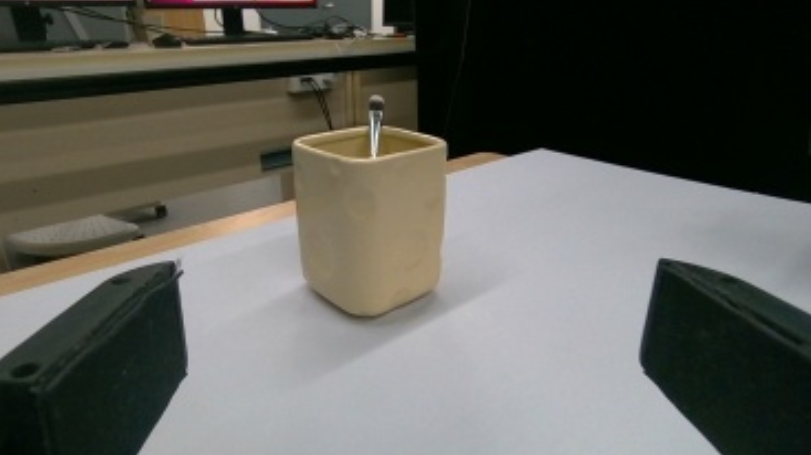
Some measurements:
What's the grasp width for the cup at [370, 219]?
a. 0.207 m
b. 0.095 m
b
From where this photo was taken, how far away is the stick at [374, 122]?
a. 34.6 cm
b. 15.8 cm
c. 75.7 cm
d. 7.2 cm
a
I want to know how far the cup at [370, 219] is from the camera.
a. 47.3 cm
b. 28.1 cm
b
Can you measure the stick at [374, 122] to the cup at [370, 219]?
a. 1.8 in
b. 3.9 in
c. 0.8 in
b
